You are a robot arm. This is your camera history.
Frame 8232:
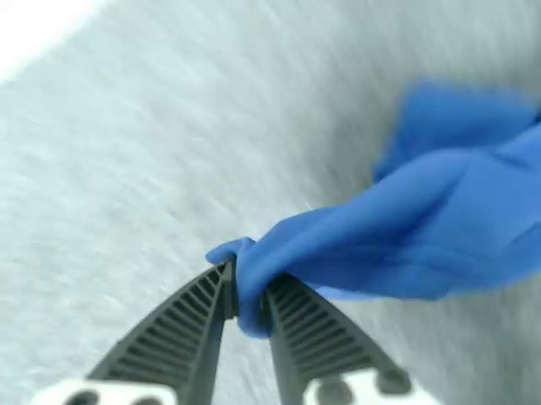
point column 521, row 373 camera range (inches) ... 10.0
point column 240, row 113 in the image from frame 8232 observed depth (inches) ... 12.8
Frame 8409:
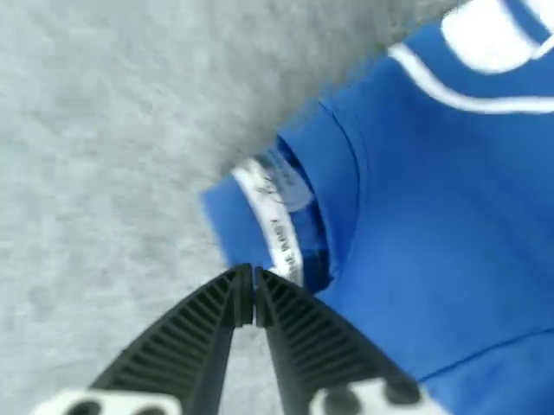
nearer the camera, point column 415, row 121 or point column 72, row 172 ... point column 415, row 121
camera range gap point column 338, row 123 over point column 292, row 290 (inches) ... 2.0
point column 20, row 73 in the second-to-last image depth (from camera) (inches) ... 15.8
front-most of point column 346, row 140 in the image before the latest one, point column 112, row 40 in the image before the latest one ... point column 346, row 140 in the image before the latest one
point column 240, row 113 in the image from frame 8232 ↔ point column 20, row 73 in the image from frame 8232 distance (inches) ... 10.0
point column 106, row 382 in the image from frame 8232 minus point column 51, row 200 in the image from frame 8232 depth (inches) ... -11.7
